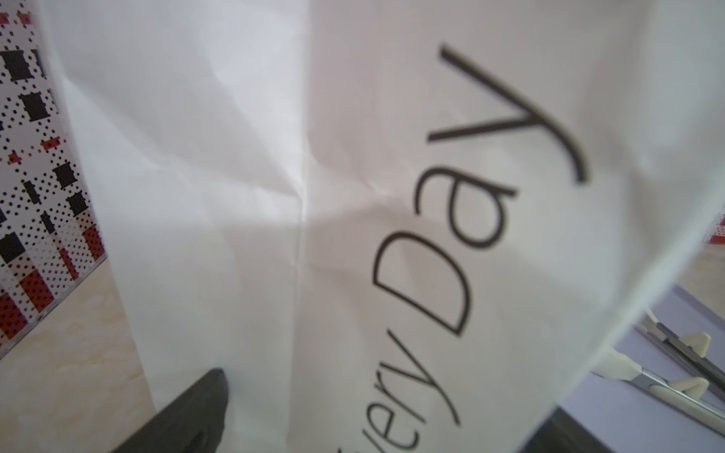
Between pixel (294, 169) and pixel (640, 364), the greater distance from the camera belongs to pixel (640, 364).
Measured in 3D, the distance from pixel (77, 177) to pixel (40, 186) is 4.4 cm.
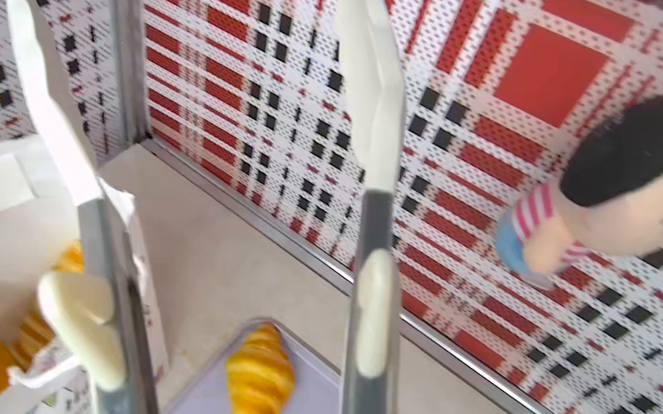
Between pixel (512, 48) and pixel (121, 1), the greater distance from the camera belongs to pixel (121, 1).
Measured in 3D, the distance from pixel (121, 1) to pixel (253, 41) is 21.0 cm.
